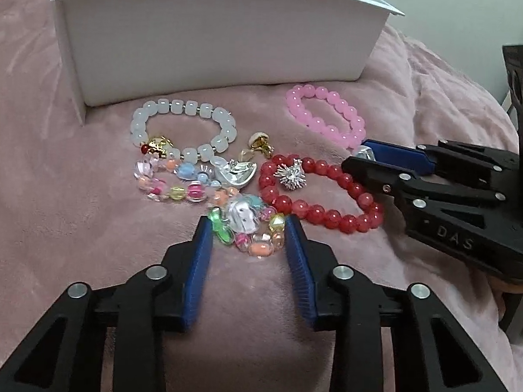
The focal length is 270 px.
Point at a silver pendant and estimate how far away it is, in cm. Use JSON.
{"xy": [236, 174], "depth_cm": 14.8}
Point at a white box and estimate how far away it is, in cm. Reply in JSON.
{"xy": [145, 24], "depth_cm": 14.6}
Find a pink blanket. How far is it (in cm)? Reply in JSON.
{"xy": [18, 201], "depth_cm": 10.2}
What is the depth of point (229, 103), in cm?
19.4
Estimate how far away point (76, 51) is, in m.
0.14
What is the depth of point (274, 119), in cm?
18.8
